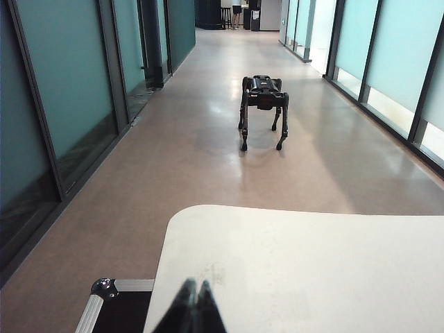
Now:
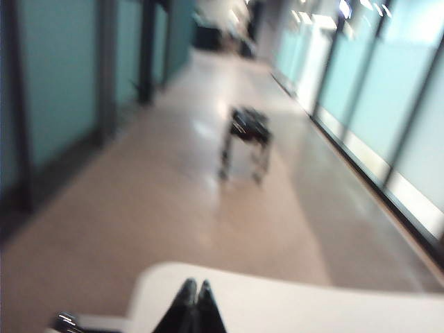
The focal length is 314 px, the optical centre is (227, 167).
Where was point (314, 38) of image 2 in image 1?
out of view
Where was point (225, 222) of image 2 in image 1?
[251, 191]
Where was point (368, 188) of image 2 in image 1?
[397, 142]
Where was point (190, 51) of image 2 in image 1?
[193, 29]
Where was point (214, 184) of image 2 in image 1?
[235, 157]
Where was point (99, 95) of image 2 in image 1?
[109, 81]
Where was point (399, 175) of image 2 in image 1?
[428, 123]
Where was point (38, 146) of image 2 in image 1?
[57, 136]
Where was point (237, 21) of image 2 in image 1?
out of view
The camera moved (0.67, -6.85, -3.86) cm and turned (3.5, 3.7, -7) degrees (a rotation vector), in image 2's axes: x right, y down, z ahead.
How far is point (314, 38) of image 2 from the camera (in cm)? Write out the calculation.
Match in image 1: out of view, so can't triangulate
Estimated depth ≈ 517.0 cm
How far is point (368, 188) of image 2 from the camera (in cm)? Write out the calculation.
Match in image 1: (397, 142)
Lens distortion: small
Corrected for the turn = (397, 142) rotated by (-3.5, -3.7, 7) degrees = (372, 181)
Disparity in y = 181 - 188 = -7 px, too small to triangulate
Estimated depth ≈ 273.4 cm
